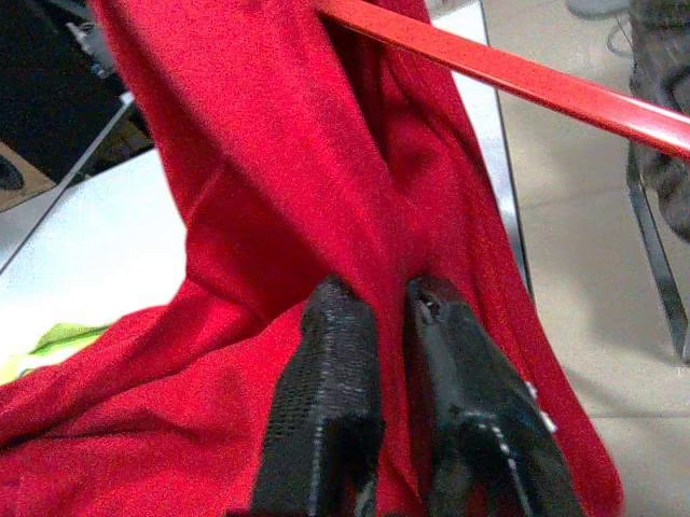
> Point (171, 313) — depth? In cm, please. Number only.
19.6
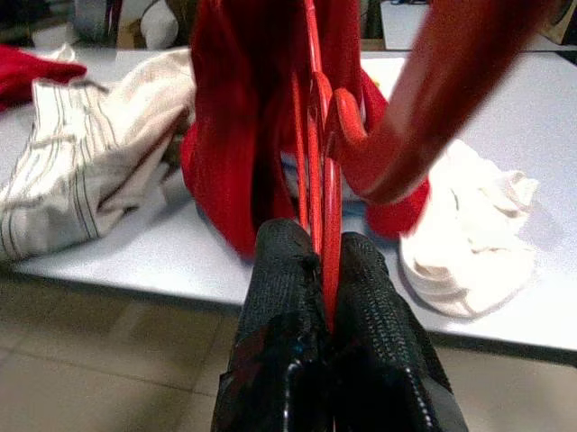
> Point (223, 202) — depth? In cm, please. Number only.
24.1
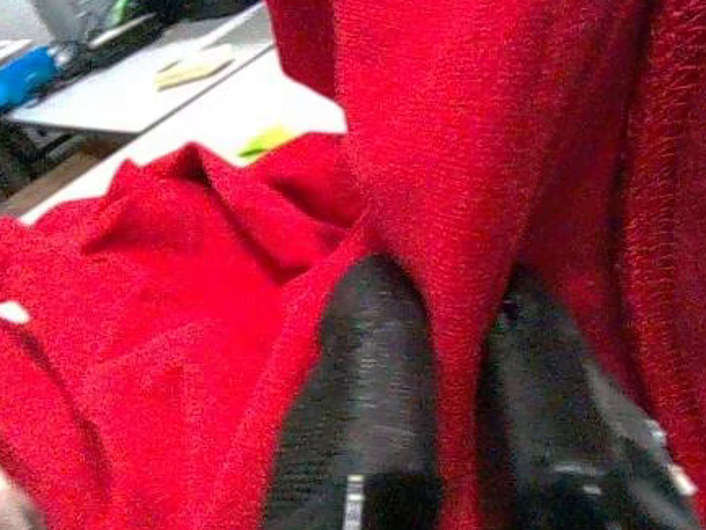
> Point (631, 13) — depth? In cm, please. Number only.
6.9
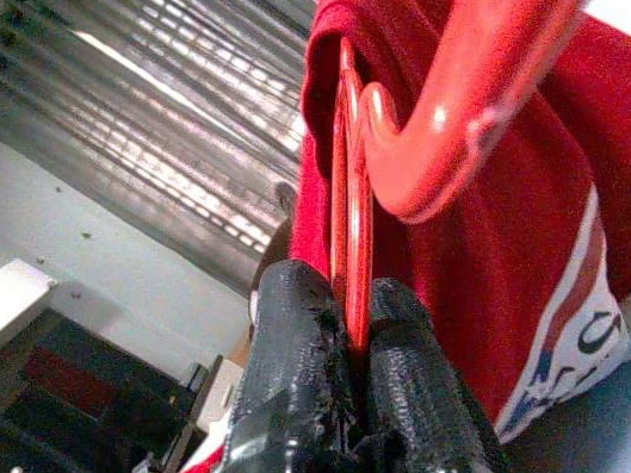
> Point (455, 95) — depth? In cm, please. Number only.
4.8
